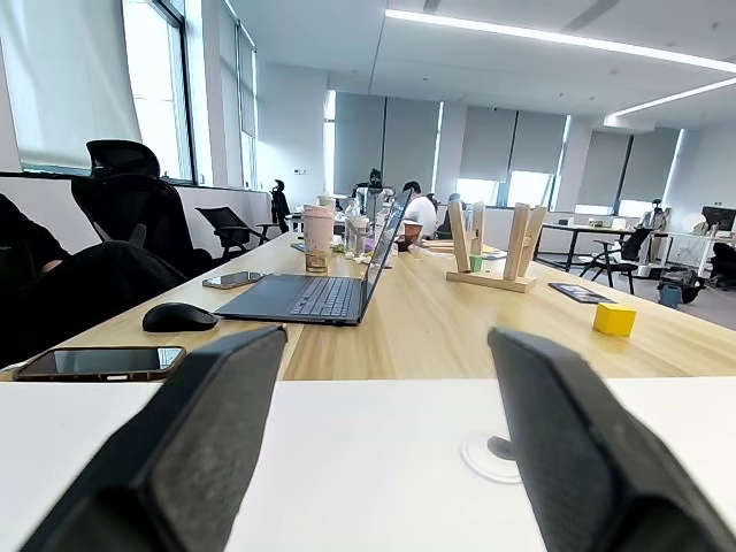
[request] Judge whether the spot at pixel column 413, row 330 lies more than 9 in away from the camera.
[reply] Yes.
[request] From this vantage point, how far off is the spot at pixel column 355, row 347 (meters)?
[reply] 0.458 m.
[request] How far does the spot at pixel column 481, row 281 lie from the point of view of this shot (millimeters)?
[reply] 866 mm.
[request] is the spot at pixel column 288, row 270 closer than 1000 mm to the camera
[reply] Yes.
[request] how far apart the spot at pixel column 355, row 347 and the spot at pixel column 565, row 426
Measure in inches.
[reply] 15.8 in.
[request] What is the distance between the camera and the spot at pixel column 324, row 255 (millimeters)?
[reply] 894 mm.
